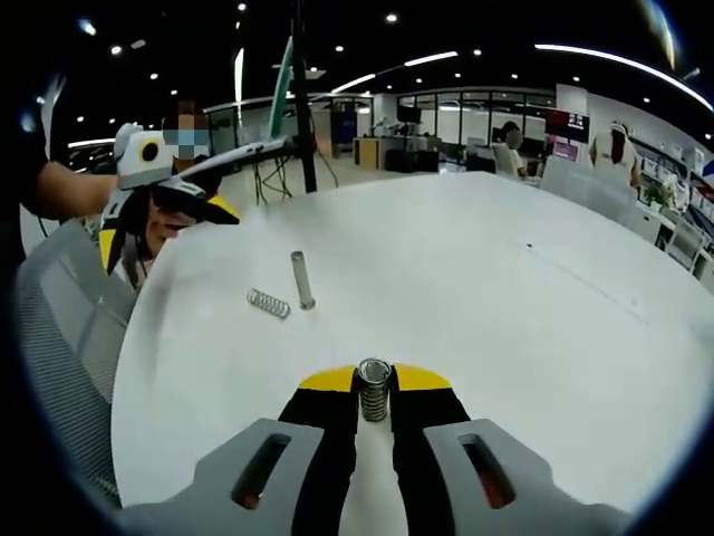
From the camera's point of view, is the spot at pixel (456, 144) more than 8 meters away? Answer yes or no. no
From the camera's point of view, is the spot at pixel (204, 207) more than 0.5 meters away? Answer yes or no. no
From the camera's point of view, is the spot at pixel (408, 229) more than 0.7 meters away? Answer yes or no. no
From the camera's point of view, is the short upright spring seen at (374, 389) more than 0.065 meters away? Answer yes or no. yes
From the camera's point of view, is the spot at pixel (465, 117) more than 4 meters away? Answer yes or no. yes
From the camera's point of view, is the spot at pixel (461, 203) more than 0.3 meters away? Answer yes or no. yes
